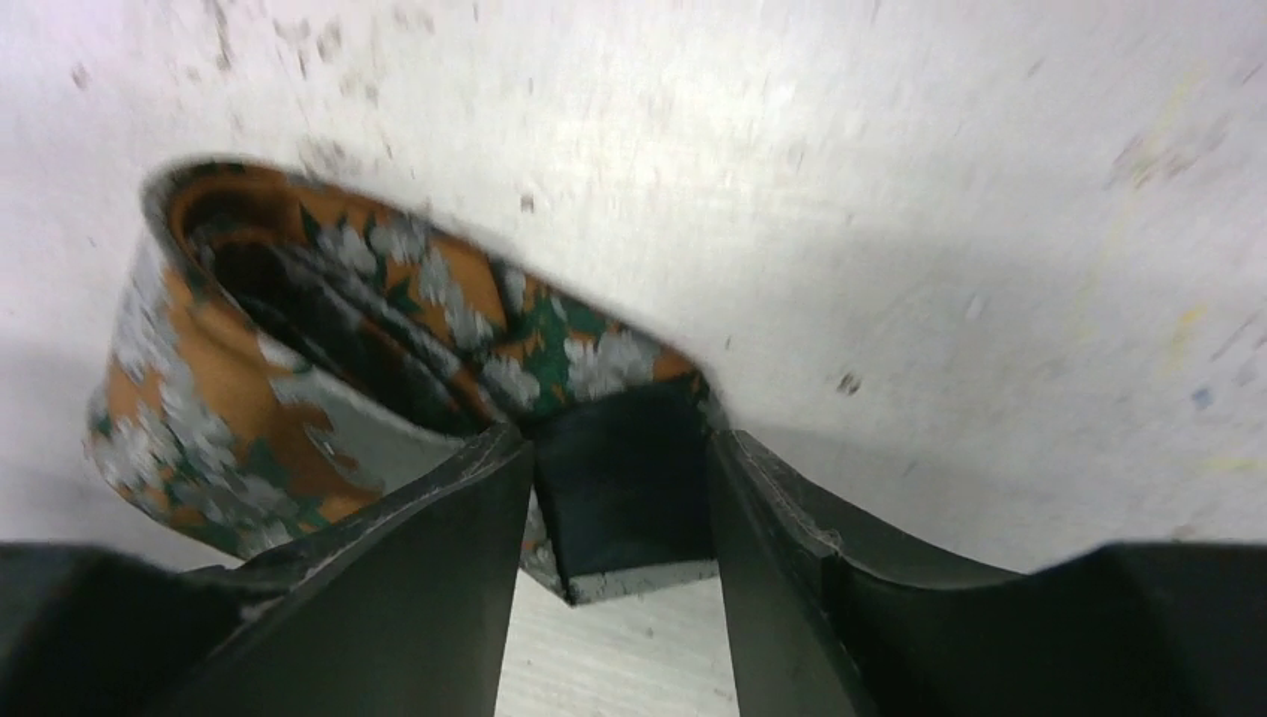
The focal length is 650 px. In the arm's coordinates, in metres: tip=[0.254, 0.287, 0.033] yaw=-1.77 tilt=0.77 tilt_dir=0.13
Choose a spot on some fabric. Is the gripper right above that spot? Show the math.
Fabric: at (332, 339)
Where the gripper would land: (636, 420)
Offset right in the picture ≈ -0.078 m
Offset up in the picture ≈ 0.019 m
Picture right, in the arm's axes = (cos(yaw), sin(yaw)) = (cos(-1.77), sin(-1.77)) = (-0.198, -0.980)
Picture up, in the arm's axes = (-sin(yaw), cos(yaw)) = (0.980, -0.198)
Move = offset right × picture right + offset up × picture up = -0.078 × (-0.198, -0.980) + 0.019 × (0.980, -0.198) = (0.034, 0.073) m
Goal = tip + move = (0.254, 0.287) + (0.034, 0.073) = (0.288, 0.360) m
Distance to move = √(0.034² + 0.073²) = 0.081 m
Lined up (within 0.02 m)? 0.081 ≥ 0.02, so no
